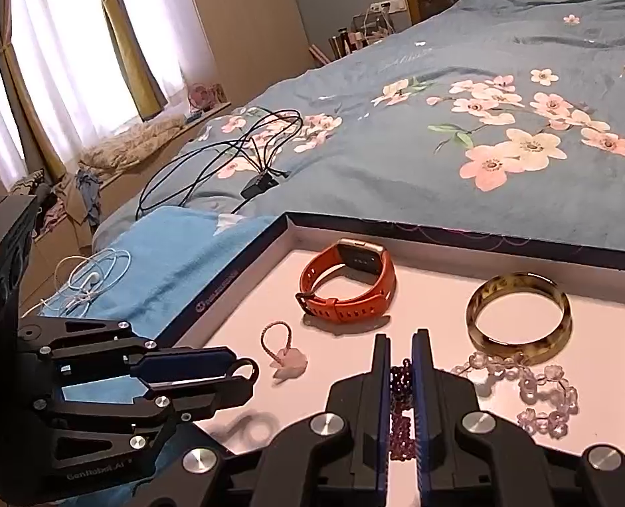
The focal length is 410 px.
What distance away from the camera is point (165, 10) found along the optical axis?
7.469 feet

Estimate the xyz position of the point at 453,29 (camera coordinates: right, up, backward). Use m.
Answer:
(0.505, 0.866, -1.325)

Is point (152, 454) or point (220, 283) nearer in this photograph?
point (152, 454)

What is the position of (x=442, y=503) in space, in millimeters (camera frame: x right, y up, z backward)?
(22, -47, -62)

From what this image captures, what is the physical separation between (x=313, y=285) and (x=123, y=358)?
0.478ft

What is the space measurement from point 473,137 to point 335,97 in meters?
0.635

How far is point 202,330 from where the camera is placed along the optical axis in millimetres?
300

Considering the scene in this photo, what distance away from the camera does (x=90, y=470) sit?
0.416 ft

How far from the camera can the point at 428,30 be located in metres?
1.410

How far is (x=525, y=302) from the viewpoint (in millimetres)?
220

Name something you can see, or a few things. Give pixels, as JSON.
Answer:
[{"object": "purple beaded bracelet", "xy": [400, 406]}]

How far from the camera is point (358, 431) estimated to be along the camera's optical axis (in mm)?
79

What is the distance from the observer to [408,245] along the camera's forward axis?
0.282m

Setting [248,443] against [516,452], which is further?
[248,443]

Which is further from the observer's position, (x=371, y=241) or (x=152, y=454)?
(x=371, y=241)

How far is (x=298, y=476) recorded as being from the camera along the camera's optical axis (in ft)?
0.209

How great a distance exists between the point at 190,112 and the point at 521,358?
262.6 cm

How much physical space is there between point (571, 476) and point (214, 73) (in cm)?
269.0
